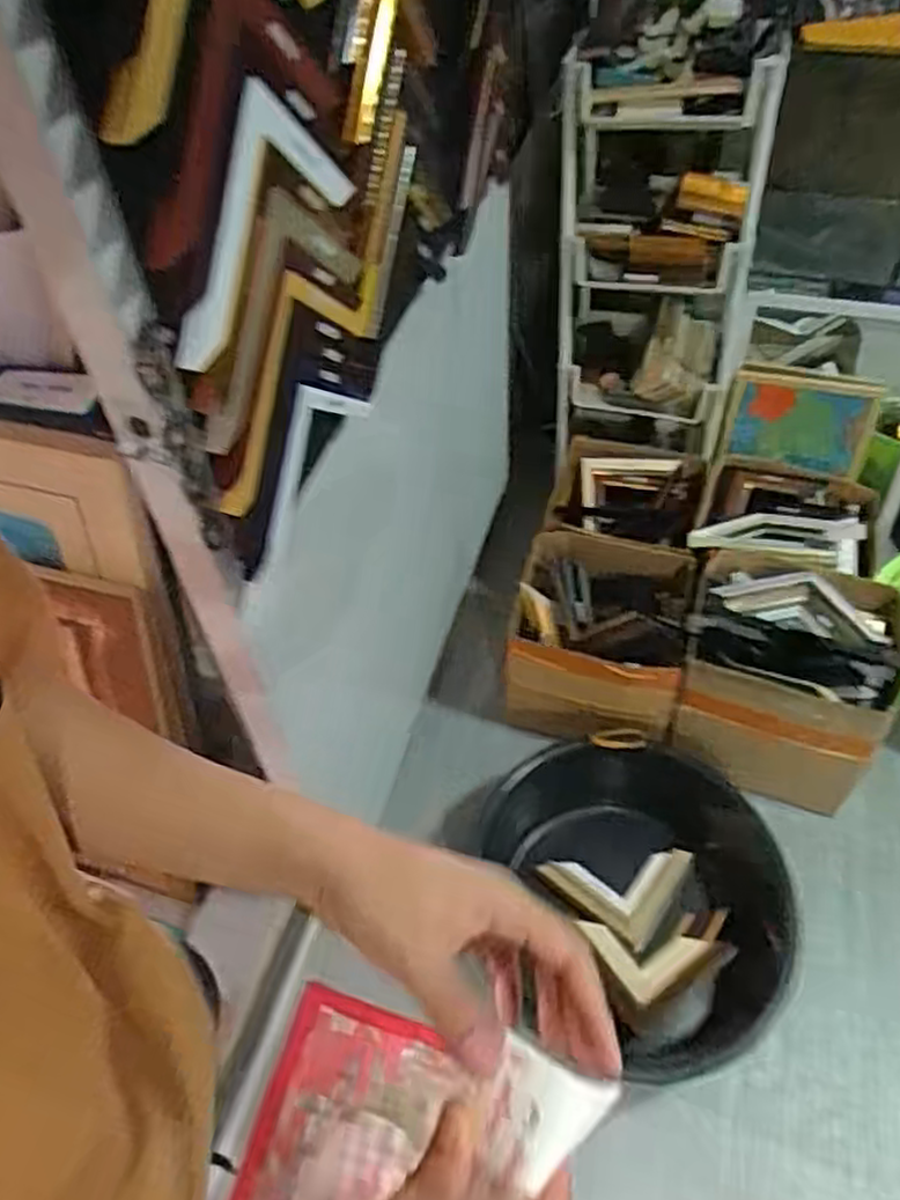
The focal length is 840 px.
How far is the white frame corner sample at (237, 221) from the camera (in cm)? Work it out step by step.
Edge pixels: (260, 79), (184, 371)
Real span ≈ 22.2 cm
Apparent span = √((260 - 184)² + (371 - 79)²) = 302 px
Distance from the camera = focal length × real span / apparent span = 840 × 22.2 / 302 = 61.7 cm
